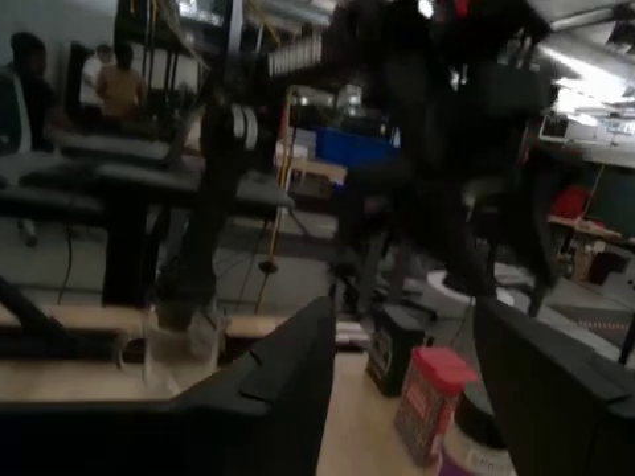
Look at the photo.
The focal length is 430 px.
the point at x=237, y=156 minus the point at x=445, y=107 depth: 0.265 m
the point at x=163, y=349 depth from viewpoint: 0.611 m
the point at x=166, y=336 depth: 0.622 m
direct distance the point at x=237, y=156–the point at x=166, y=336: 0.269 m
